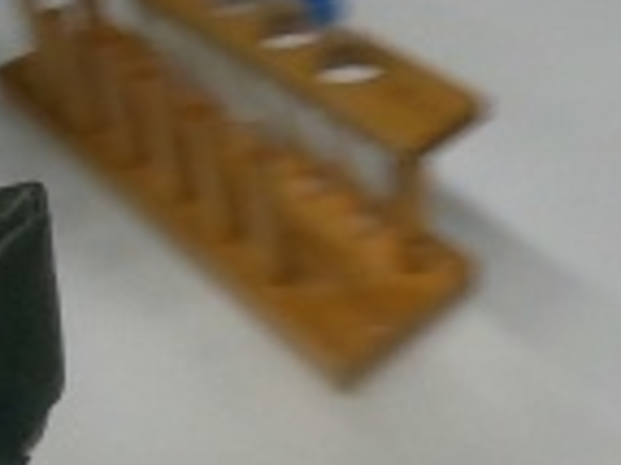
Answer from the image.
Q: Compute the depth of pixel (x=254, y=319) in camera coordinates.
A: around 34.1 centimeters
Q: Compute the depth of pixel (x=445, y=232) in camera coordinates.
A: around 36.5 centimeters
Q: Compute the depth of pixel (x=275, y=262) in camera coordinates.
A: around 32.4 centimeters
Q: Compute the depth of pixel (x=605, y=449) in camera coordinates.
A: around 29.0 centimeters
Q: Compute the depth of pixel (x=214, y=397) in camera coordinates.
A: around 31.8 centimeters
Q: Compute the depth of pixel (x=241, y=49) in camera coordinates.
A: around 31.6 centimeters
